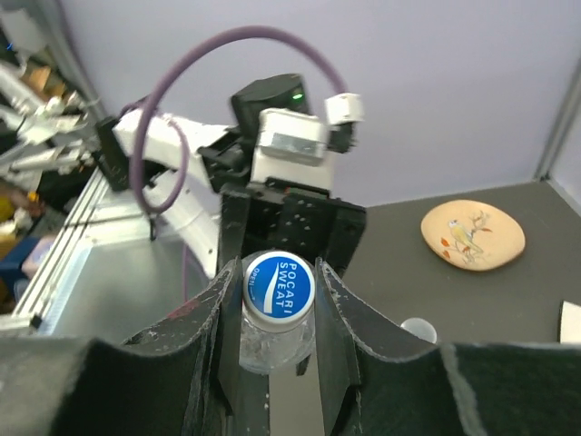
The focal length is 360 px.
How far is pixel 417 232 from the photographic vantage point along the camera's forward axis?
0.811m

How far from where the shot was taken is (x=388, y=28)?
2.169 feet

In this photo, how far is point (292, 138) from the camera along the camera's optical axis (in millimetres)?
217

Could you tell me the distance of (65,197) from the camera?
150.3 centimetres

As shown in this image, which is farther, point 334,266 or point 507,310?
point 507,310

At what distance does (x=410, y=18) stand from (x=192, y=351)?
765mm

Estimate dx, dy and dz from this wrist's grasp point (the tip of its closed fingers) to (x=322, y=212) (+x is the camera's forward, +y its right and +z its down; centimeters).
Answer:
(10.6, 2.7, -2.6)

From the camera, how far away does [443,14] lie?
2.134 ft

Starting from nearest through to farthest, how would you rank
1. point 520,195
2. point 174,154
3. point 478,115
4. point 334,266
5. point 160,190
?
point 334,266
point 174,154
point 160,190
point 478,115
point 520,195

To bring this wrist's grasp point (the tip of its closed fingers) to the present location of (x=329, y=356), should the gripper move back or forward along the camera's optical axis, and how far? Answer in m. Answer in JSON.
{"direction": "back", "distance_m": 0.116}

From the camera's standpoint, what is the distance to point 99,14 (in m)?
0.615

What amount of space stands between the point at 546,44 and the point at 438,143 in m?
0.269

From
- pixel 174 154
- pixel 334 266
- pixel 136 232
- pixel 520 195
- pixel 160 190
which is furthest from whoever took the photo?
pixel 136 232

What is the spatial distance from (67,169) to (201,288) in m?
0.822

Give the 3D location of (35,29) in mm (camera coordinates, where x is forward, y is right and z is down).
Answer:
(595, -430, -323)

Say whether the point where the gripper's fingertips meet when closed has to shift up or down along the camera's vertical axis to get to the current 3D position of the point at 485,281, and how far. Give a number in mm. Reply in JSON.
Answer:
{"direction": "down", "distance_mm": 98}

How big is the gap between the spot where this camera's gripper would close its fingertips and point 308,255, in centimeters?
13.3

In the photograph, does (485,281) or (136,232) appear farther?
(136,232)

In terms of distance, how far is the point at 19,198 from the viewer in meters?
2.341

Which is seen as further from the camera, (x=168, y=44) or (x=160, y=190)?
(x=168, y=44)

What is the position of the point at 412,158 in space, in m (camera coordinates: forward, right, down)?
(0.861, 0.296, -0.151)

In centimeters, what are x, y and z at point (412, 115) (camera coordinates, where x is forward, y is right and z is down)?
(78.5, 27.1, -23.3)

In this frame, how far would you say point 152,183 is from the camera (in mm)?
545

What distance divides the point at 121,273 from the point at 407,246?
0.670 m

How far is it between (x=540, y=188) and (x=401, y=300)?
1.582 feet

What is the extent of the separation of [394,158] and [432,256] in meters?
0.254

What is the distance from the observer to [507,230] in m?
0.758
